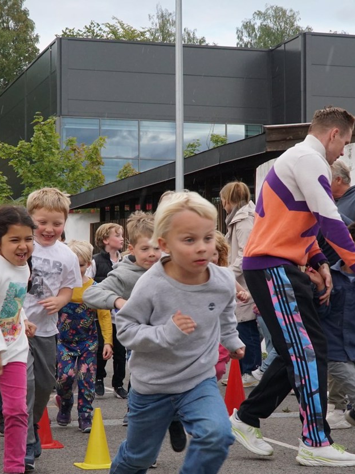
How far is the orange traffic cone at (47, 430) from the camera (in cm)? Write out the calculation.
Edge pixels: (45, 407), (63, 447)
Physical size ≈ 35.9 cm
Size in the image = √((63 - 45)² + (447 - 407)²) = 44 px
Focal length ≈ 900 px
Distance from the camera = focal length · physical size / size in the image = 900 · 35.9 / 44 = 734.3 cm
